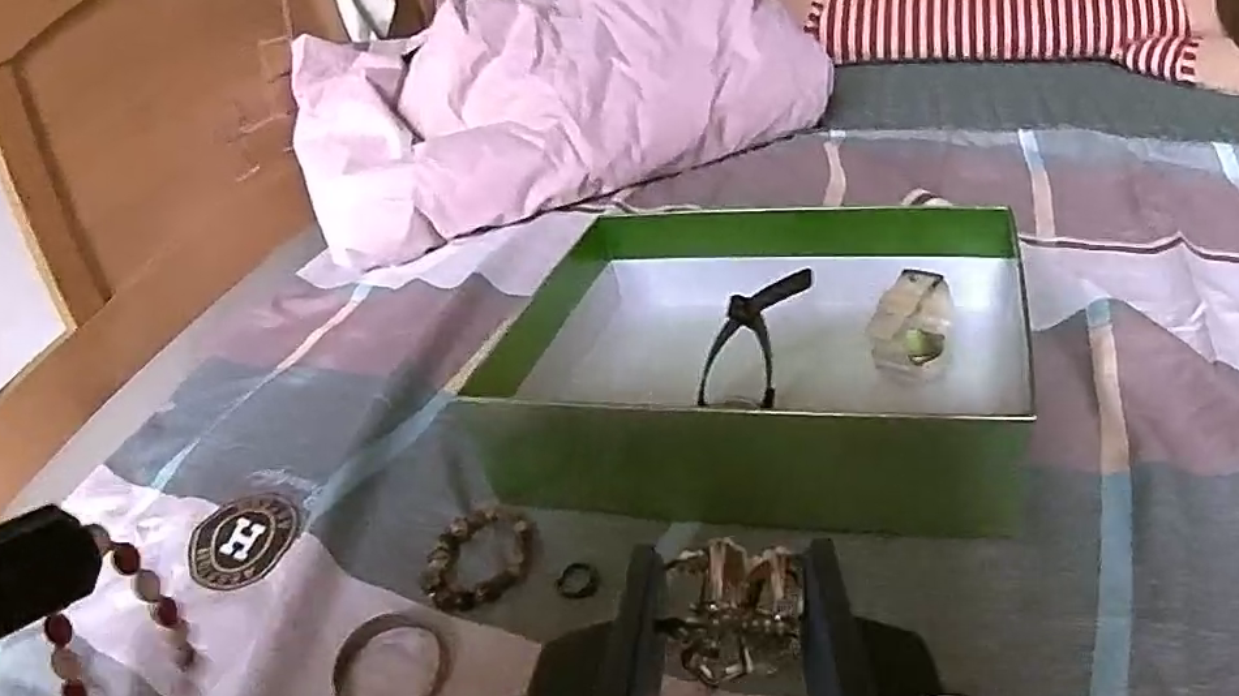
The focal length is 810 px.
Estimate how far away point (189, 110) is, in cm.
60.1
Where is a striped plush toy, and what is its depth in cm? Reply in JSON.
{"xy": [1077, 12], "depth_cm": 93.0}
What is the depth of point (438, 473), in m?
0.449
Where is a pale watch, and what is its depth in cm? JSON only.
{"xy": [917, 325], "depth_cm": 43.6}
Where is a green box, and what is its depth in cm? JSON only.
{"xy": [751, 475], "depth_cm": 36.4}
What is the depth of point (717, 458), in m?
0.362
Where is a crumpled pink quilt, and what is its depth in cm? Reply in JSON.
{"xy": [556, 103], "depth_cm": 71.4}
